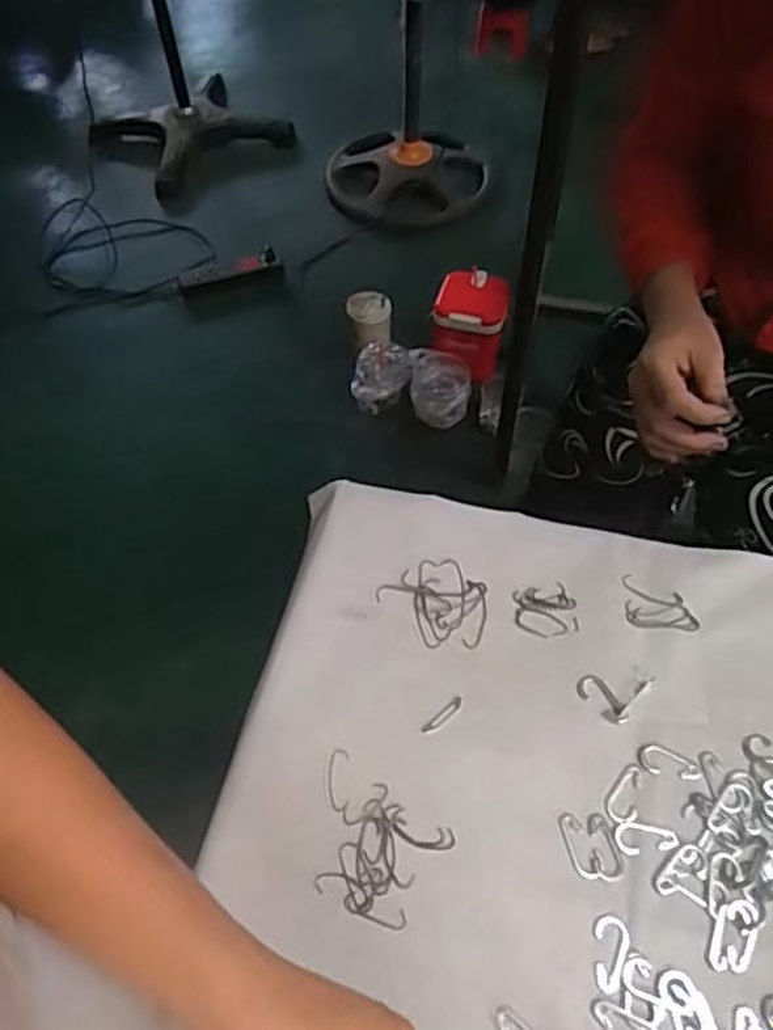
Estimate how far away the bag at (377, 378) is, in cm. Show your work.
Endpoints: (376, 343), (376, 414)
Physical size ≈ 15.6 cm
Size in pixels = 414 - 343 = 71 px
Focal length ≈ 760 px
Distance = focal length · physical size / size in pixels = 760 · 15.6 / 71 = 167.0 cm
